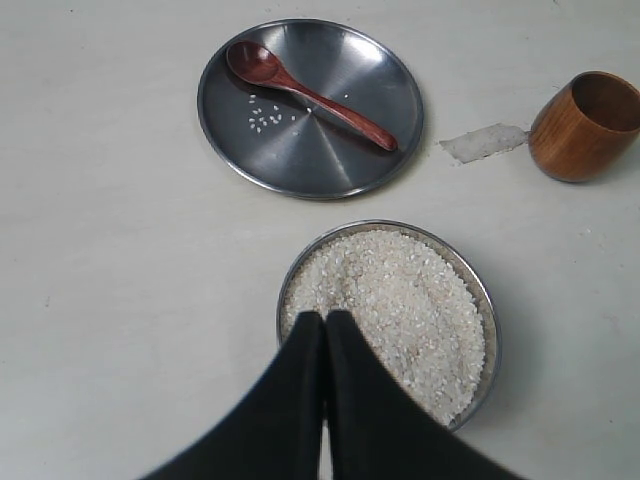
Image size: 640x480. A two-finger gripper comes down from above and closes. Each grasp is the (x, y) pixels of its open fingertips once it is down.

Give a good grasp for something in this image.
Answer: [[304, 125], [306, 77]]

